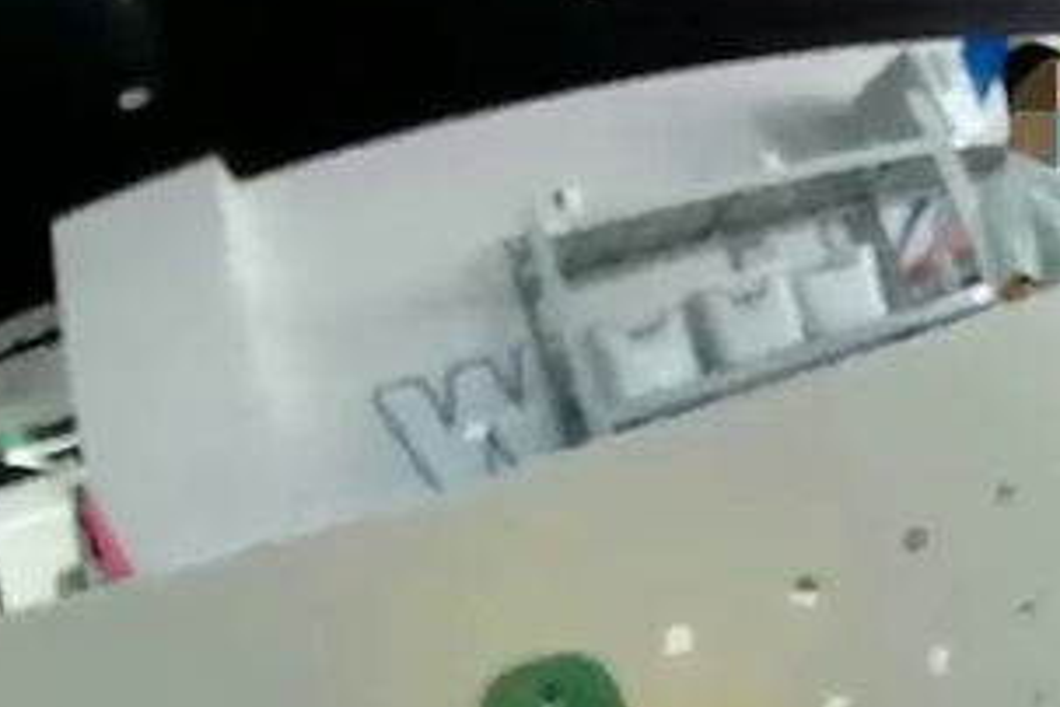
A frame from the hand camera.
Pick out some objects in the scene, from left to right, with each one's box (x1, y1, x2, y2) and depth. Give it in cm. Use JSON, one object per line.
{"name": "metal shelf rack", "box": [507, 140, 997, 441], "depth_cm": 207.1}
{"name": "white pillow", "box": [588, 308, 703, 402], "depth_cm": 206.4}
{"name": "white pillow", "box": [689, 273, 805, 368], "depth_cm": 209.8}
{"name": "white pillow", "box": [794, 248, 889, 340], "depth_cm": 217.6}

